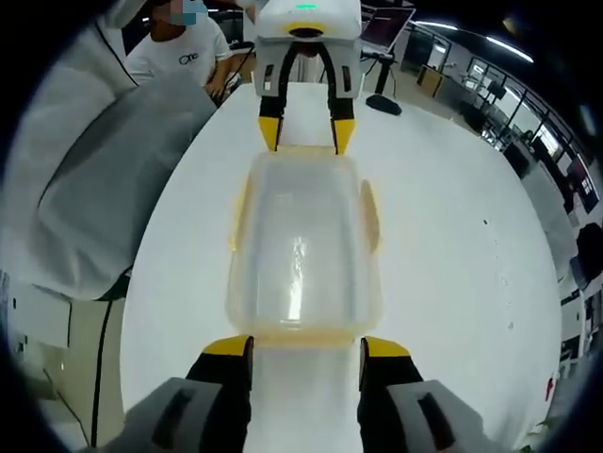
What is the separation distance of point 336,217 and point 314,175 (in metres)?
0.076

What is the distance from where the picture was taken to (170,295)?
187 mm

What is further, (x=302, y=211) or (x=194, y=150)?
(x=194, y=150)

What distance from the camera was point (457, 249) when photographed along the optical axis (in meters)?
0.238

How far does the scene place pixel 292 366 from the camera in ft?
0.545

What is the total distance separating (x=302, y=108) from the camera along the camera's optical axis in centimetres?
38.4

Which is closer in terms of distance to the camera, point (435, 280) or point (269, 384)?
point (269, 384)

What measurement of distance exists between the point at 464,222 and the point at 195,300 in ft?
1.379

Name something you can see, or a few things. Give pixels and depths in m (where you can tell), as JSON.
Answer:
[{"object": "white shirt", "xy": [184, 57]}, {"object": "laptop", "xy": [382, 33]}, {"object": "container", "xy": [301, 245], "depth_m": 0.218}, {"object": "thin yellow latch", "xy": [303, 332]}]

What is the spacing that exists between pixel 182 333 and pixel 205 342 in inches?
1.20

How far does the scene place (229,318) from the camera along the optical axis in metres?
0.183

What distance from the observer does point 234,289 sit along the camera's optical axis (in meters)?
0.195

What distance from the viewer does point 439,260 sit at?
22.8 cm

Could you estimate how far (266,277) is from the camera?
19.9 cm

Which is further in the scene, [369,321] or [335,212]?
[335,212]

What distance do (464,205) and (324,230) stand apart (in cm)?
29.9

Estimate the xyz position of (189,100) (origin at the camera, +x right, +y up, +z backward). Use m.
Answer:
(-0.255, 0.318, -0.310)

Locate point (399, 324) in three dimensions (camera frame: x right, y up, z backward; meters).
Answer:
(0.107, -0.092, -0.189)
